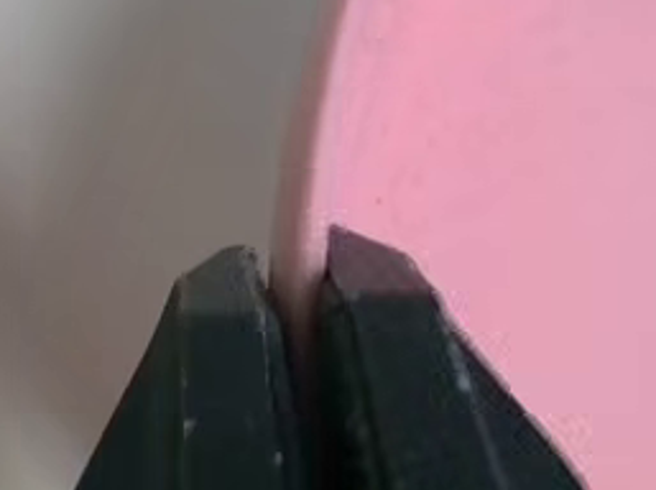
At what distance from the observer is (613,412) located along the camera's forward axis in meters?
0.149

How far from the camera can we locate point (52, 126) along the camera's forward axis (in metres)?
0.187

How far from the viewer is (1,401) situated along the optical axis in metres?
0.163

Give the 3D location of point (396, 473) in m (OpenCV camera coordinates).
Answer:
(0.004, 0.015, 0.067)

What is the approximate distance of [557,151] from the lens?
14.8 cm

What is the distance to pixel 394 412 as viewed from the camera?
7.0 cm

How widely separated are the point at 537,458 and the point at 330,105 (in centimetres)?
3.3

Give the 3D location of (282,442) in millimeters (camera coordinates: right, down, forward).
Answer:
(-3, 13, 68)

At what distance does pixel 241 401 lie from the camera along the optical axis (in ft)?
0.227

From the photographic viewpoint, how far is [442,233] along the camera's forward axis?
5.21 inches

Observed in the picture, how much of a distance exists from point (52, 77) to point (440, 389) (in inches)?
5.46

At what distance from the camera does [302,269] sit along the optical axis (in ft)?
0.276

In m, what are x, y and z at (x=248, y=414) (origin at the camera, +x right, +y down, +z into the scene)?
(-0.005, 0.011, 0.068)

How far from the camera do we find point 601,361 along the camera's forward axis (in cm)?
14.9
